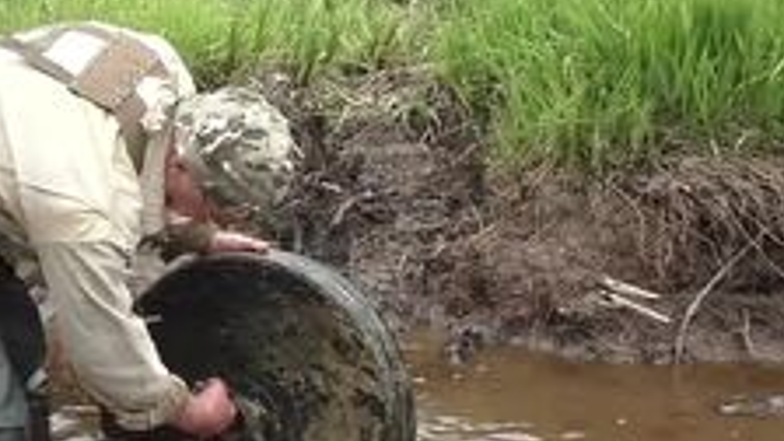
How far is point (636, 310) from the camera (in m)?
5.600
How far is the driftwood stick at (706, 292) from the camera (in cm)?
559.0
